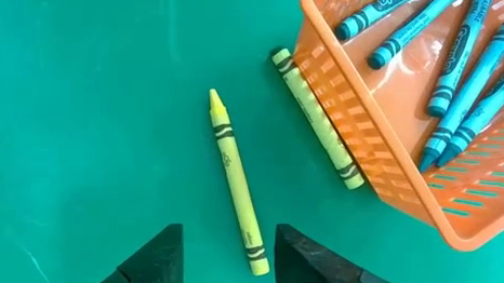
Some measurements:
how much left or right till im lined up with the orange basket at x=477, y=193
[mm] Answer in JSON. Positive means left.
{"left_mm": -104}
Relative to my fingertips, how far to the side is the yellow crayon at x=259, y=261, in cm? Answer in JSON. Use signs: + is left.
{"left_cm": -1.7}
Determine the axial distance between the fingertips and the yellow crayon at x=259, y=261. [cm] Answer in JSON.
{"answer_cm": 4.9}
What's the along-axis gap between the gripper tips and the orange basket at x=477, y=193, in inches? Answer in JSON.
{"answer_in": 1.5}
